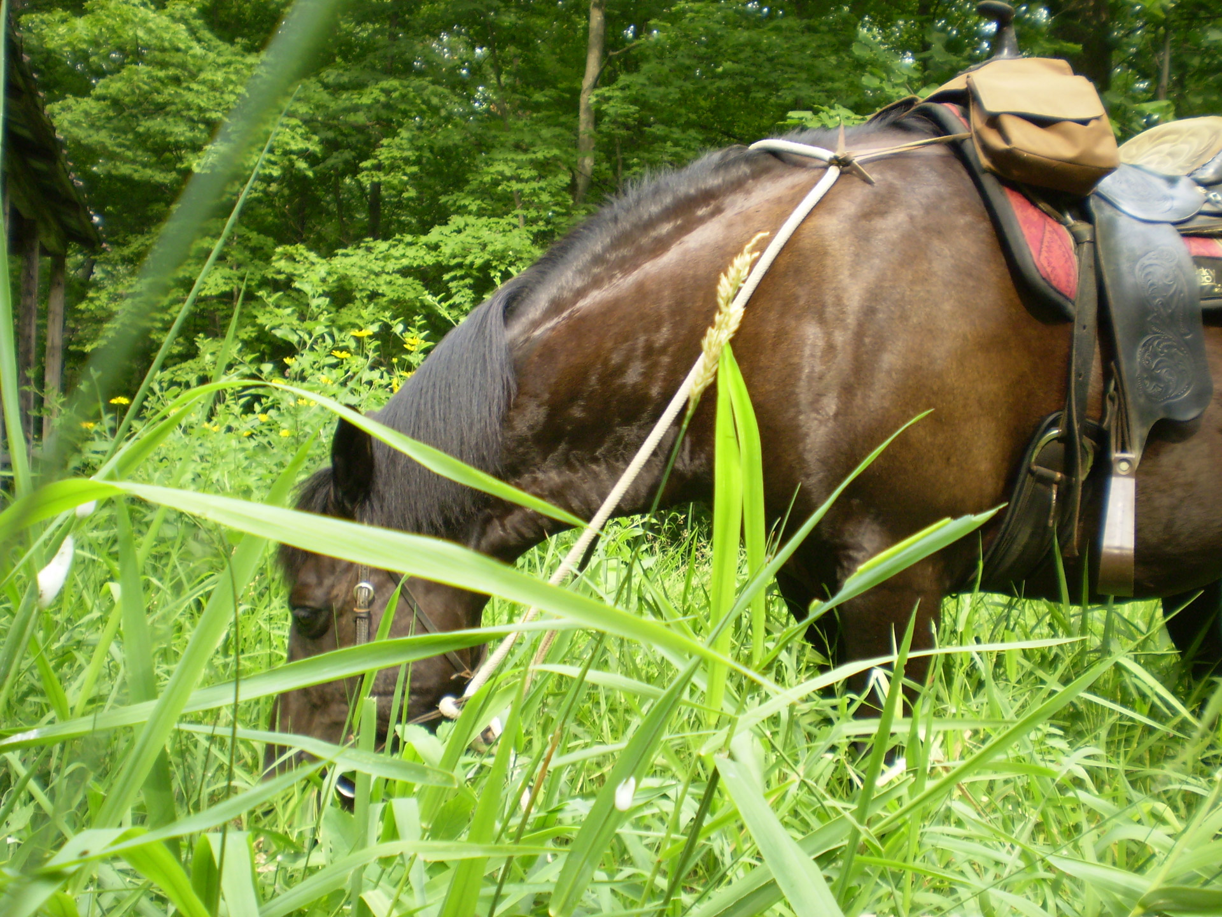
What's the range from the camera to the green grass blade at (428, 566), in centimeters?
57.5 cm, roughly.
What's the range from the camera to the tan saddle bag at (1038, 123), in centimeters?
155.2 cm, roughly.
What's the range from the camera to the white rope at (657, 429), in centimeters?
115.9 cm, roughly.
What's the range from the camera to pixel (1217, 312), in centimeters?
157.5 cm, roughly.
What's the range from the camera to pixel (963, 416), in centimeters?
148.3 cm, roughly.
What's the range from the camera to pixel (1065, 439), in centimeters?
153.0 cm, roughly.
